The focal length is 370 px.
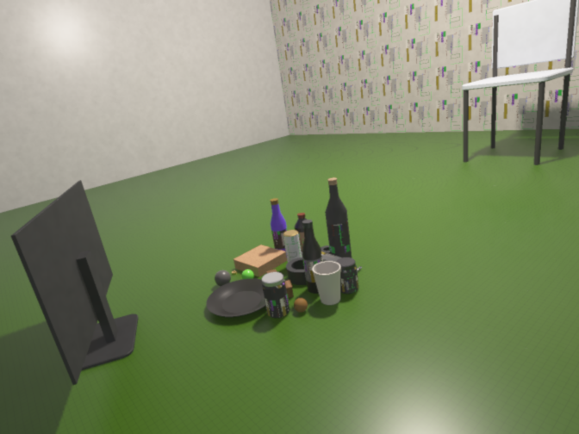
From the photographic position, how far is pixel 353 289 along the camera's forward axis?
1132 mm

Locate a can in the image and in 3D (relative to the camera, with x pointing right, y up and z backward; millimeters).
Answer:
(292, 244), at (10, -100, -1308)

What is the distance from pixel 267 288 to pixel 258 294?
179mm

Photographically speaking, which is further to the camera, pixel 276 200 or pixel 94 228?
pixel 276 200

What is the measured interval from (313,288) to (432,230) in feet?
2.002

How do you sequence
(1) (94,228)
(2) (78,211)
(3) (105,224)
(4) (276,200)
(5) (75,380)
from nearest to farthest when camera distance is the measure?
(5) (75,380)
(2) (78,211)
(1) (94,228)
(4) (276,200)
(3) (105,224)

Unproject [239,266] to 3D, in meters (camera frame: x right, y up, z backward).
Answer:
(-0.190, -0.189, -1.393)

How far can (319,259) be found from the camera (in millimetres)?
1137

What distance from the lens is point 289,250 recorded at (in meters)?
1.319

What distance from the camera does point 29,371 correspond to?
38.94 inches

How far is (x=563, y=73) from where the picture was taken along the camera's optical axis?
2068 mm

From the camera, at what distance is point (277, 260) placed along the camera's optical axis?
54.29 inches

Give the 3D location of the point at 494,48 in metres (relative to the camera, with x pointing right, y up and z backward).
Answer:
(1.280, 1.049, -2.400)

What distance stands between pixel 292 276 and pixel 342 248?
0.693ft

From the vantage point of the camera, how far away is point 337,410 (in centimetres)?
74.6

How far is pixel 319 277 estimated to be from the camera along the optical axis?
42.04 inches

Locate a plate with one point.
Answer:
[237,298]

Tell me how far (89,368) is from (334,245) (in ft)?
2.731

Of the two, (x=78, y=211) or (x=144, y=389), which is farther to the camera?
(x=78, y=211)

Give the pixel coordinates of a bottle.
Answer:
(337, 223)
